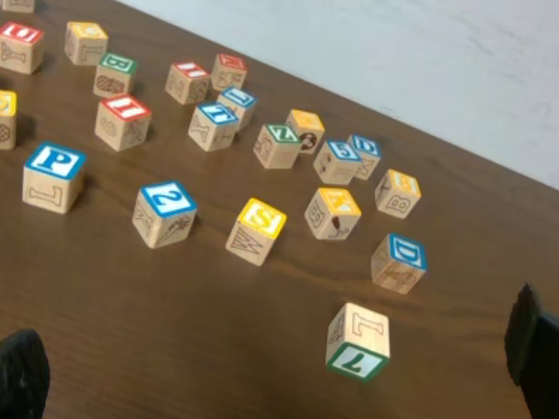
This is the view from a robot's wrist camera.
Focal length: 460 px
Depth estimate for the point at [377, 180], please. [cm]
47.8 cm, roughly.
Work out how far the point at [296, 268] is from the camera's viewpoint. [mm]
That's 344 mm.
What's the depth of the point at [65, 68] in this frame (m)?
Looks like 0.423 m.
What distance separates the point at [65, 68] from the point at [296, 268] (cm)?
Around 28.9 cm, point to point.
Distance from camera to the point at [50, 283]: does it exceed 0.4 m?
No.
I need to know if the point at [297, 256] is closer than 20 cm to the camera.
No.
